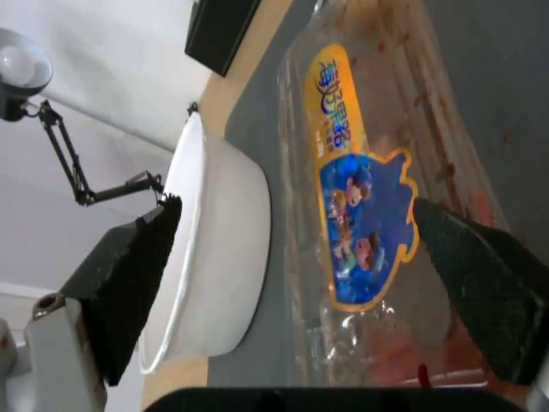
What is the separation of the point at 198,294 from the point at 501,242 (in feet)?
0.715

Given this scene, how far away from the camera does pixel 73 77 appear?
784mm

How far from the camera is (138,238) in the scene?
93 millimetres

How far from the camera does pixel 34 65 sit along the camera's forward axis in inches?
23.70

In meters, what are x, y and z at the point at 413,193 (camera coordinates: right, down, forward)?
(0.082, -0.004, 0.163)

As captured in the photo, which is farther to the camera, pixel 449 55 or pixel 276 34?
pixel 276 34

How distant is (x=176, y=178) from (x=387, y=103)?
319mm

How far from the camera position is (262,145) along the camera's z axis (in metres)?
0.371

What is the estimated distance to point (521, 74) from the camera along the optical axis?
0.133 metres

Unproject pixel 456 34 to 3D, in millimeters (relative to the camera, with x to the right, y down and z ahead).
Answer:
(109, -74, 165)

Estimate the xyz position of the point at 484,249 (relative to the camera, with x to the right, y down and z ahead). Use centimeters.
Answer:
(6.2, 1.1, 8.1)

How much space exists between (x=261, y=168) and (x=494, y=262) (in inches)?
11.62

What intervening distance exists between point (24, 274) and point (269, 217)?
0.914 m

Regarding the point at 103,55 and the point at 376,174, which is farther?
the point at 103,55

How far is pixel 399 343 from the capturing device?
0.496ft

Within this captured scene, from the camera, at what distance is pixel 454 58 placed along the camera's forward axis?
16.3 cm

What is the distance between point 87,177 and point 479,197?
1.165 metres

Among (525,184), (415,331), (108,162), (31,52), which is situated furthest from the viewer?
(108,162)

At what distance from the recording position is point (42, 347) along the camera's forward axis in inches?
2.42

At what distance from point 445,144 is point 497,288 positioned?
96 mm

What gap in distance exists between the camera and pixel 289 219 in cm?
28.1

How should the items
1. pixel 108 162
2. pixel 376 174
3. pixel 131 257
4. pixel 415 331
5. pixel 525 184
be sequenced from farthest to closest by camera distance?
pixel 108 162
pixel 376 174
pixel 415 331
pixel 525 184
pixel 131 257

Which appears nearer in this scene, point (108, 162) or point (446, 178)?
point (446, 178)
